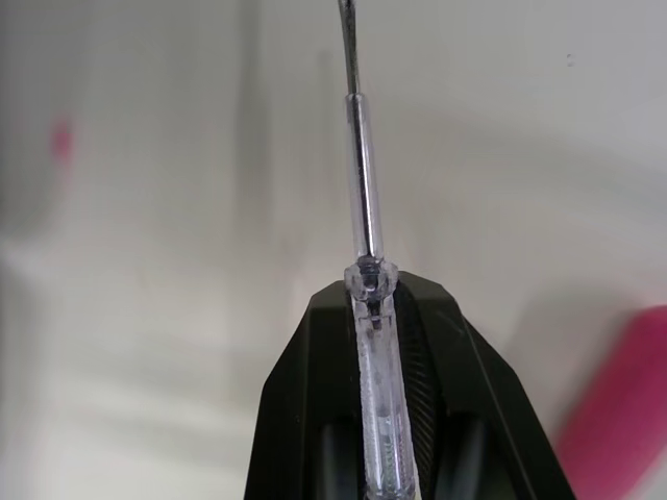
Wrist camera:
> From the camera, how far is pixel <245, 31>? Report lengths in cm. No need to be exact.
10 centimetres
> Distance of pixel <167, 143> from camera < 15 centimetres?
yes
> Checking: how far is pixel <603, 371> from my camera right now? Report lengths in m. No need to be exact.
0.12 metres
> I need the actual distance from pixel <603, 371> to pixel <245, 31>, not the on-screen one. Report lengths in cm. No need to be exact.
13 centimetres
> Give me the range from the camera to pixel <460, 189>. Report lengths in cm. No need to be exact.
10 centimetres
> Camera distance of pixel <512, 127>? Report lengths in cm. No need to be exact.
10 centimetres
